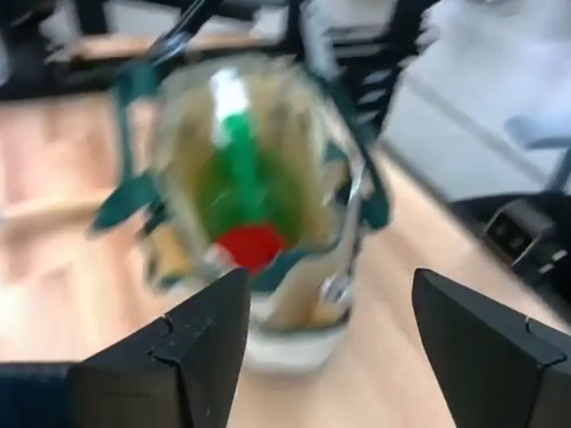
(1) the depth at pixel [560, 180]? Round it.
Solution: around 83 cm
(2) Along the viewing direction, how far away is pixel [70, 161]? Round it.
Solution: around 41 cm
(3) What's the camera's distance to pixel [38, 63]? Round it.
Solution: around 47 cm
(4) Estimate how far from the lens pixel [433, 86] is. Round it.
Solution: around 268 cm
(5) how about pixel [488, 111], is it farther than 500 cm from the camera
Solution: no
(6) How far away does pixel [23, 99] sit from the point where this was shot? Round it.
Solution: around 48 cm
(7) Can you measure pixel [68, 71] to pixel [38, 63]? Round it.
Solution: around 4 cm
